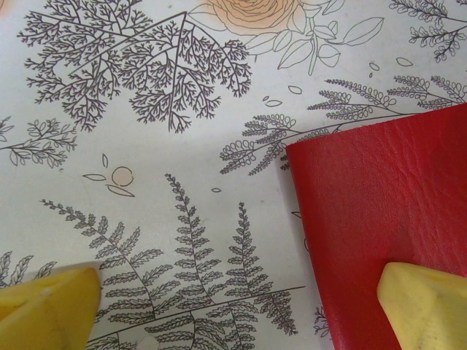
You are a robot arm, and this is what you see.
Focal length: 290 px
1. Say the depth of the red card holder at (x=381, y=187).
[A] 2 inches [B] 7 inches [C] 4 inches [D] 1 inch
C
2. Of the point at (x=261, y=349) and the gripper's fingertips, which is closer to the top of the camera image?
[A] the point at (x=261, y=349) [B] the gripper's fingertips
B
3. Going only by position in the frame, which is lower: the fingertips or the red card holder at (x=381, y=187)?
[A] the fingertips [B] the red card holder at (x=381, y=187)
A
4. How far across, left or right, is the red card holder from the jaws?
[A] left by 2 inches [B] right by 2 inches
B
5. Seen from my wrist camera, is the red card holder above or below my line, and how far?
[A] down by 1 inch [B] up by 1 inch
B
